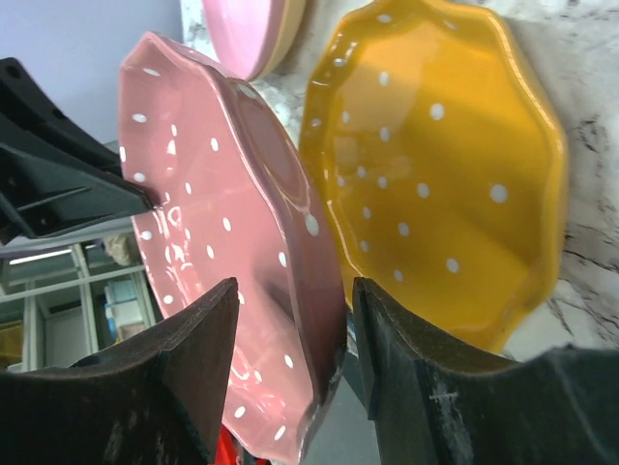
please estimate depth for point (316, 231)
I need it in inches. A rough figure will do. 5 inches
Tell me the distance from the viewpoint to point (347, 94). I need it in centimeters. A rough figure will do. 24 centimeters
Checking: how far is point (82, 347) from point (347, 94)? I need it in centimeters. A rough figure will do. 300 centimeters
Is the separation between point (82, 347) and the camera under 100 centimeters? no
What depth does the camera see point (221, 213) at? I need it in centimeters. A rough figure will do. 18 centimeters
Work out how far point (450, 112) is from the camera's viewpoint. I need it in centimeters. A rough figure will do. 18 centimeters
